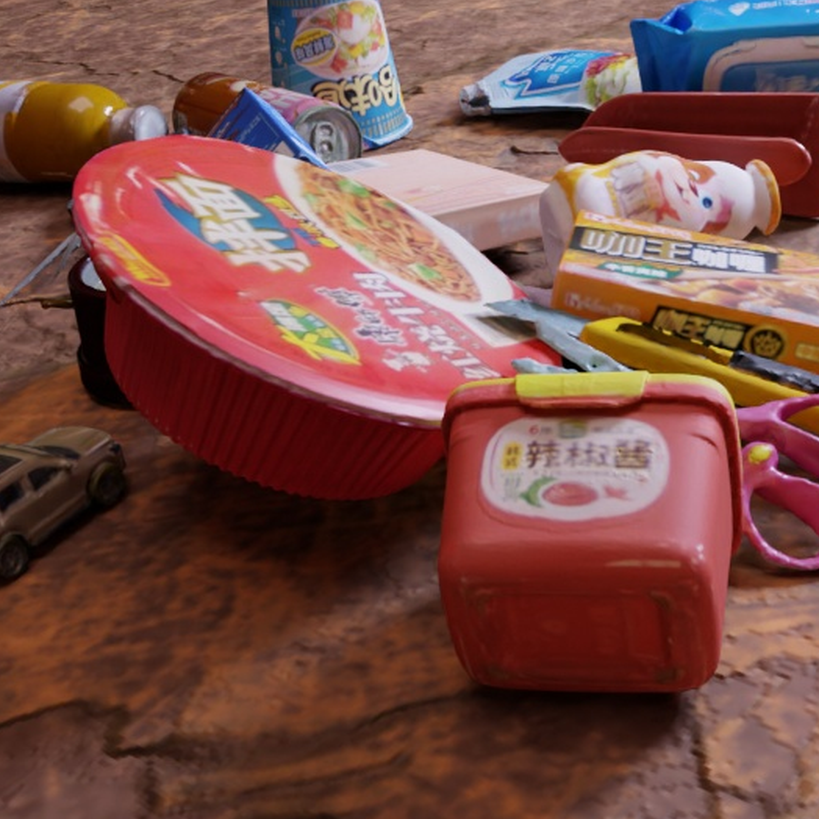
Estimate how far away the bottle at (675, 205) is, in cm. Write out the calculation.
Endpoints: (540, 221), (776, 179)
Physical size ~ 11.3 cm
Size in the image = sqrt((776 - 540)**2 + (221 - 179)**2) = 240 px
Focal length ~ 1430 px
Distance = focal length * physical size / size in the image = 1430 * 11.3 / 240 = 67.3 cm
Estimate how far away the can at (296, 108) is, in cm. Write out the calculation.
Endpoints: (175, 98), (361, 135)
Physical size ~ 11.9 cm
Size in the image = sqrt((361 - 175)**2 + (135 - 98)**2) = 190 px
Distance = focal length * physical size / size in the image = 1430 * 11.9 / 190 = 89.6 cm
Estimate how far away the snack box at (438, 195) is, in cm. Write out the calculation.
Endpoints: (330, 166), (539, 223)
Physical size ~ 11.6 cm
Size in the image = sqrt((539 - 330)**2 + (223 - 166)**2) = 217 px
Distance = focal length * physical size / size in the image = 1430 * 11.6 / 217 = 76.4 cm
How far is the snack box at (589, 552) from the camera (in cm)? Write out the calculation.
Endpoints: (589, 371), (589, 691)
Physical size ~ 9.6 cm
Size in the image = 691 - 371 = 320 px
Distance = focal length * physical size / size in the image = 1430 * 9.6 / 320 = 42.9 cm
